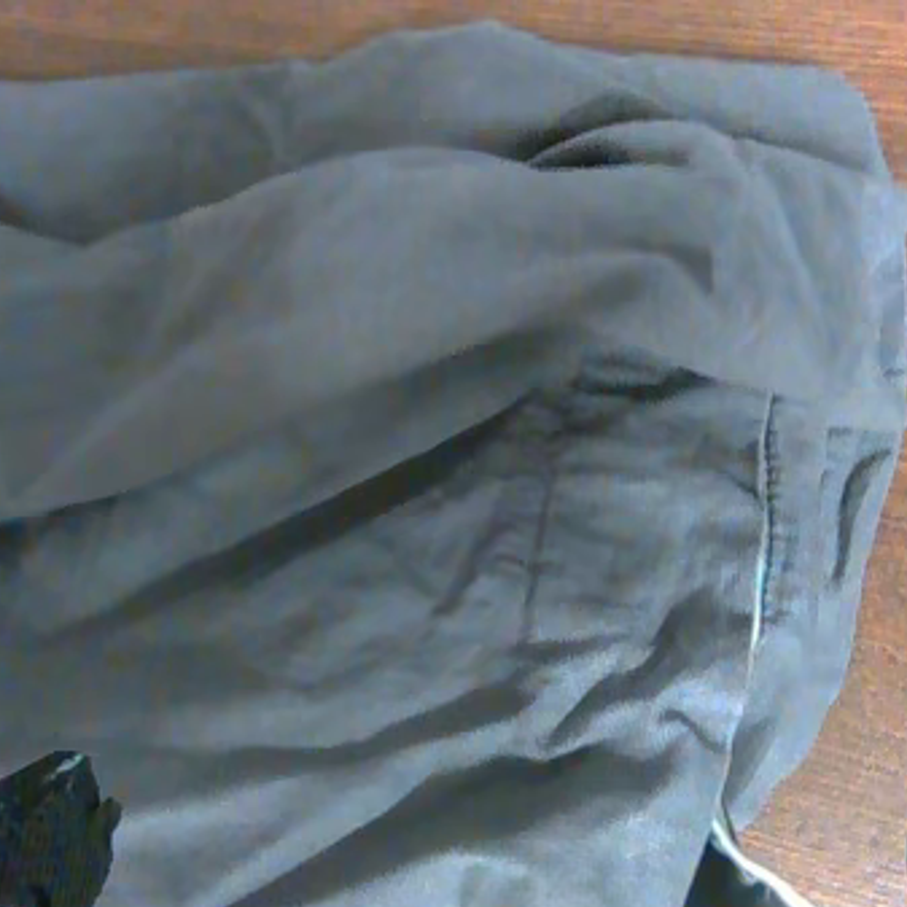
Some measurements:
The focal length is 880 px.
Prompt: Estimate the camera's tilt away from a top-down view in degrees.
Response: 18°

